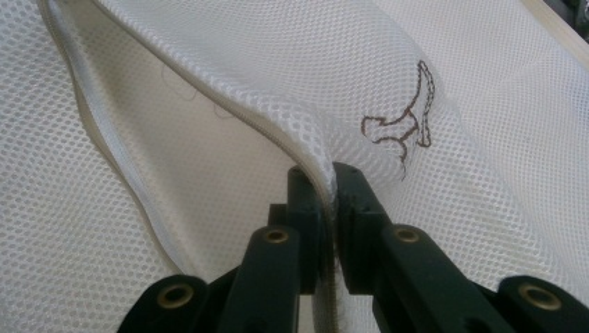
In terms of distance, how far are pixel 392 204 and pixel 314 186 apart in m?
0.130

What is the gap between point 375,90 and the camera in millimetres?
216

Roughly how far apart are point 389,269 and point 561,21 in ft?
1.355

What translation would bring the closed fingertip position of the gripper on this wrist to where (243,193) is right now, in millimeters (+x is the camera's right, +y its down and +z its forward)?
(-40, 10, 73)

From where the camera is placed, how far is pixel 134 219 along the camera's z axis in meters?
0.171

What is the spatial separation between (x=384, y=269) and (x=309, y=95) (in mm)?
167

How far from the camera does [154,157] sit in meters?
0.189

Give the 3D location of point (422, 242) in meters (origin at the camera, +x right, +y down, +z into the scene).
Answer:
(0.029, 0.017, 0.067)

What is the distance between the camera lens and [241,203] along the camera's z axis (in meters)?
0.184

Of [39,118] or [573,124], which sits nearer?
[39,118]

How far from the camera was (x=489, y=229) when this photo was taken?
21.2 centimetres

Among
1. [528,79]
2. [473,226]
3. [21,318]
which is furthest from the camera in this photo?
[528,79]

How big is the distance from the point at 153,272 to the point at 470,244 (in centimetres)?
20.2

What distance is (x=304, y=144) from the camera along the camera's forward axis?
93 millimetres

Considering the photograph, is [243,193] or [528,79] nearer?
[243,193]

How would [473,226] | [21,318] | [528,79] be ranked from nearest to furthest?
[21,318] → [473,226] → [528,79]

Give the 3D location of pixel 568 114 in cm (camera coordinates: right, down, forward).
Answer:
(25.2, -4.8, 27.5)

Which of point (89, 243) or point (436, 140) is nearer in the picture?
point (89, 243)

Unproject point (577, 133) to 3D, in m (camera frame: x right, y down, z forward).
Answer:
(0.253, -0.029, 0.268)

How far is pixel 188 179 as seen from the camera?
186mm

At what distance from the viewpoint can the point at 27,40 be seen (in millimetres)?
184

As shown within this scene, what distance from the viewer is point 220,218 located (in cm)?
18.0

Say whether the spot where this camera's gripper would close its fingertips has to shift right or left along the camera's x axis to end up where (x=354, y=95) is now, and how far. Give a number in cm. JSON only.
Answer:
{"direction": "right", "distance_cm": 3.5}

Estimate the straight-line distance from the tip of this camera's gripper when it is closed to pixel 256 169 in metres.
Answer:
0.084

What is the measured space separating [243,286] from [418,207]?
0.184 meters

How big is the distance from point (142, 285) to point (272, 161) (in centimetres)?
10.0

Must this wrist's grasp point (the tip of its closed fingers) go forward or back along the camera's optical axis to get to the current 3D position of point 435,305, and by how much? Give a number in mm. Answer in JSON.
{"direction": "back", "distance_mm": 63}
